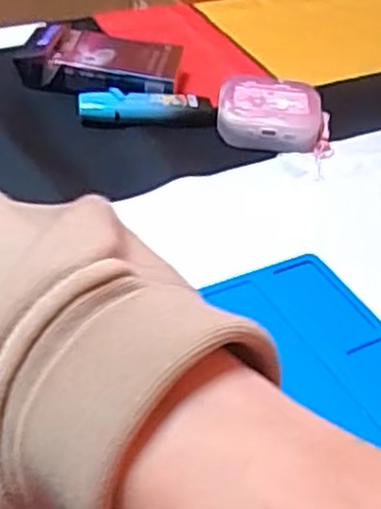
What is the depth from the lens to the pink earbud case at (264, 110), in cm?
47.0
